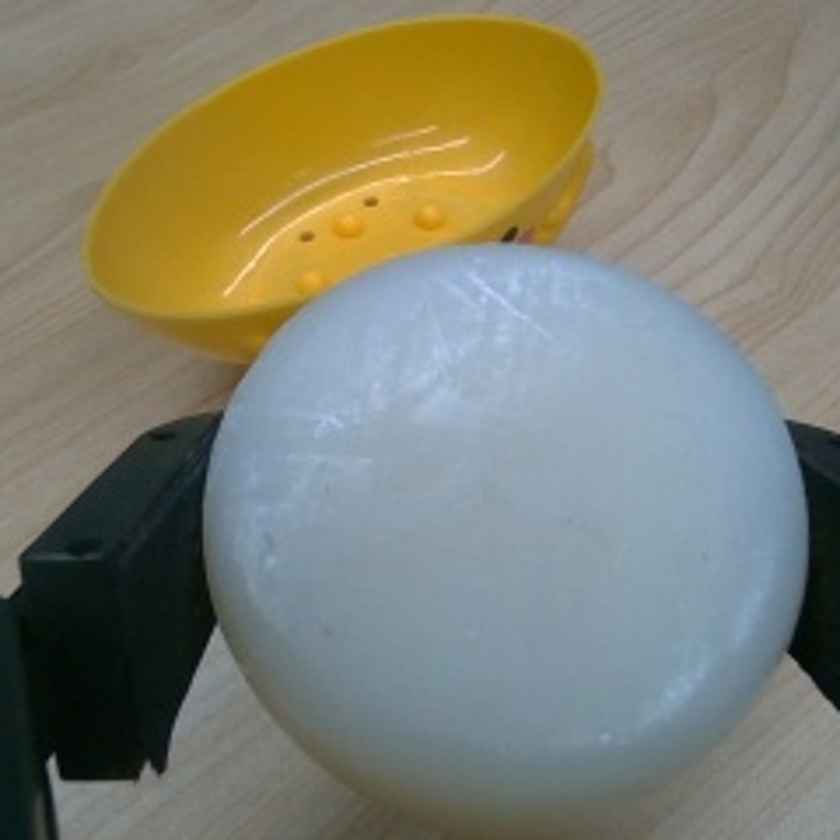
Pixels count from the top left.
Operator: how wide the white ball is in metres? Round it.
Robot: 0.06 m
